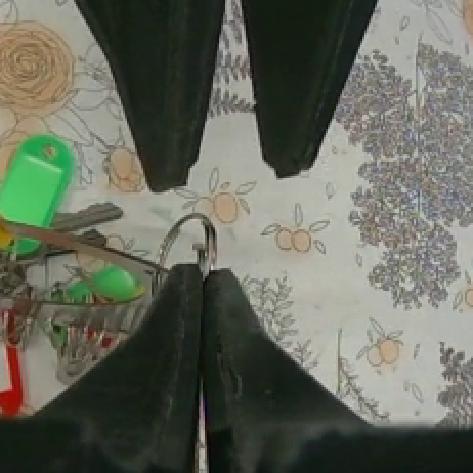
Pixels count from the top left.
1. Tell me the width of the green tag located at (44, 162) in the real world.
2.2 cm
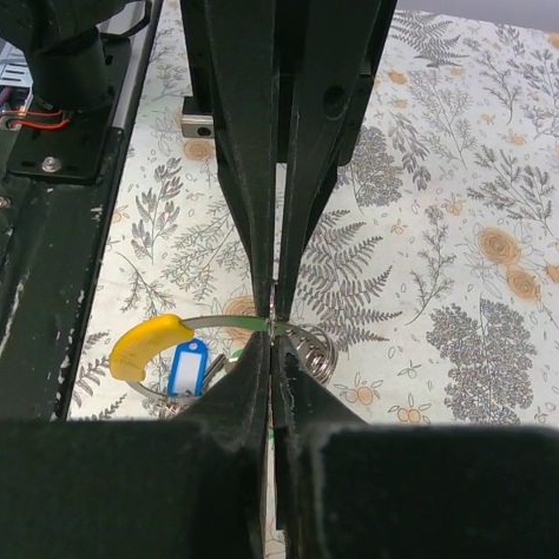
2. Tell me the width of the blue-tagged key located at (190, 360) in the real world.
2.2 cm
